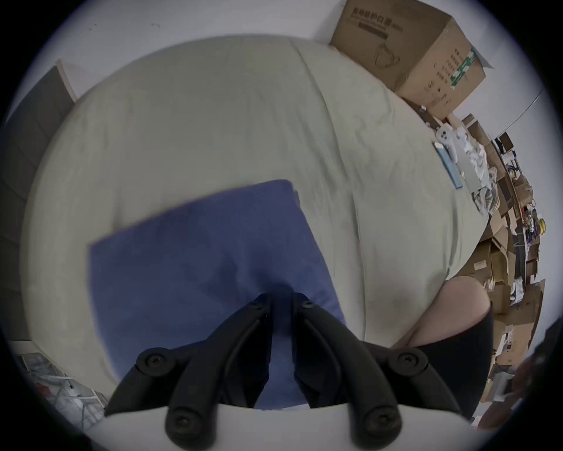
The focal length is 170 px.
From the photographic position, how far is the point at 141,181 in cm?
15.7

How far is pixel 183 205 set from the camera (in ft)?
0.517

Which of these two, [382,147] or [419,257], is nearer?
[419,257]

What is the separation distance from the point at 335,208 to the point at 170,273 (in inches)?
7.67

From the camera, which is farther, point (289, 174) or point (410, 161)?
point (410, 161)

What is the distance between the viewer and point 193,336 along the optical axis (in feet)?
0.424

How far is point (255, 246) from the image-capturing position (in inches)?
6.03

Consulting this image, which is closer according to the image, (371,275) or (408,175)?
(371,275)

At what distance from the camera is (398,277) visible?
0.177m

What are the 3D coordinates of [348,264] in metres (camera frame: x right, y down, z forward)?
(0.072, 0.042, 0.169)

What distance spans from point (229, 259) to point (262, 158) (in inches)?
4.87

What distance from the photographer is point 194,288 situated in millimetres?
146

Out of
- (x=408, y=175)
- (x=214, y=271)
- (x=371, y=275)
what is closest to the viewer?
(x=214, y=271)

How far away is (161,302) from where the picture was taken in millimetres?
135

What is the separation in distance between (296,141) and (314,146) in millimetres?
26

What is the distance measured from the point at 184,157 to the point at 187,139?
1.28 inches

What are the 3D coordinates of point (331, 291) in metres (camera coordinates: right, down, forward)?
(0.049, 0.065, 0.153)

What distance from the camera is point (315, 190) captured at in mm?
189

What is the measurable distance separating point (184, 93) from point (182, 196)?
243 millimetres

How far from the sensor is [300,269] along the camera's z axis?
0.500 feet

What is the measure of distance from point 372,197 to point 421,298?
172mm

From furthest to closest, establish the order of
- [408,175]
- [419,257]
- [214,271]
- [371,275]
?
[408,175]
[419,257]
[371,275]
[214,271]

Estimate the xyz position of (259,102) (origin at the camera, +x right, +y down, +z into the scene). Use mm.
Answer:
(-37, -204, 226)
